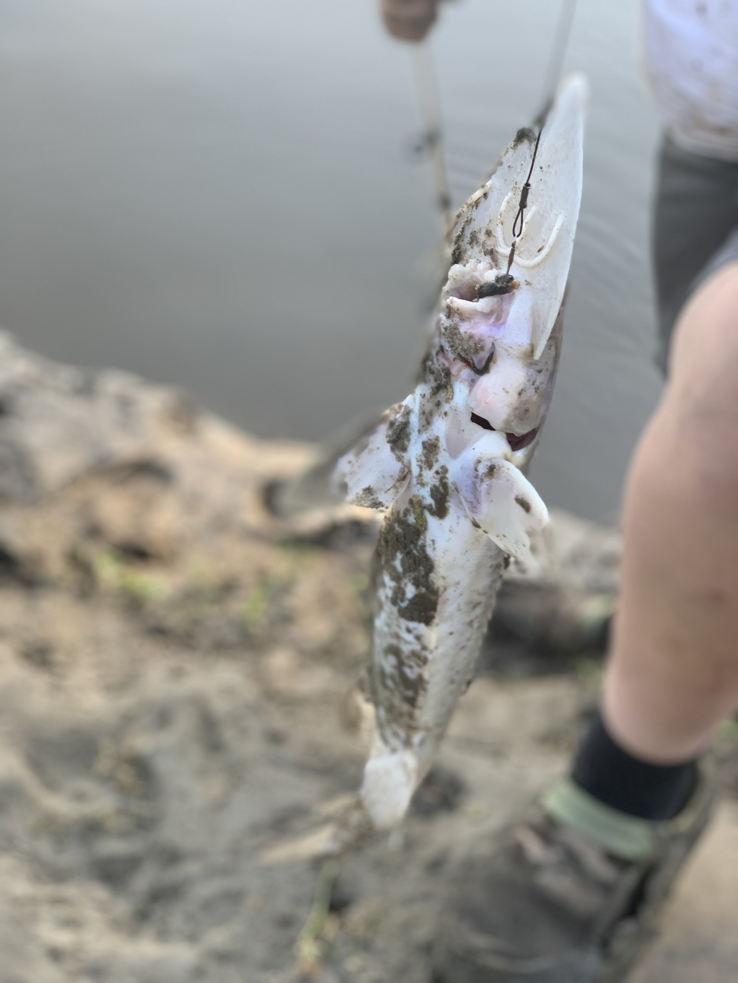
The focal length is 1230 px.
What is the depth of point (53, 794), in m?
1.224
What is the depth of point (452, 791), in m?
1.328
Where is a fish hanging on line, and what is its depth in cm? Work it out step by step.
Pixel: (463, 459)
Edge pixels: (345, 848), (564, 82)
Apparent span = sqrt((564 - 345)**2 + (848 - 82)**2) = 797 px
True span ~ 42.9 cm
Depth = focal length * true span / apparent span = 1230 * 42.9 / 797 = 66.2 cm
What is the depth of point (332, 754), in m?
1.374
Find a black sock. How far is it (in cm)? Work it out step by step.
Pixel: (631, 777)
Edge pixels: (577, 755), (686, 802)
Apparent span = sqrt((686 - 577)**2 + (802 - 755)**2) = 119 px
True span ~ 10.7 cm
Depth = focal length * true span / apparent span = 1230 * 10.7 / 119 = 110.6 cm
